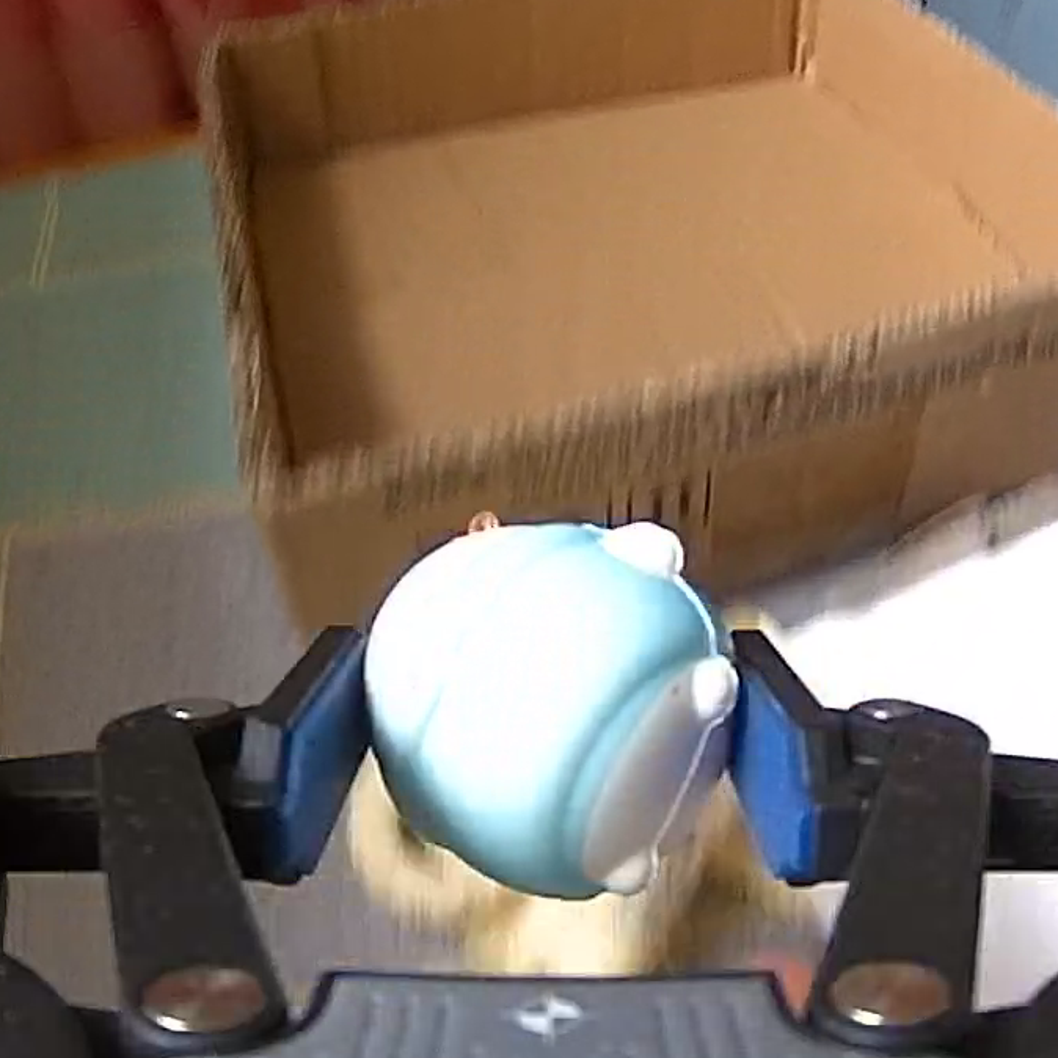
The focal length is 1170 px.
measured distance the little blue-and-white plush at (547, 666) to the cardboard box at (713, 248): 11.4 inches
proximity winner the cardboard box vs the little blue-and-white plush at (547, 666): the little blue-and-white plush
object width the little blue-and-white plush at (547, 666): 1.5 inches
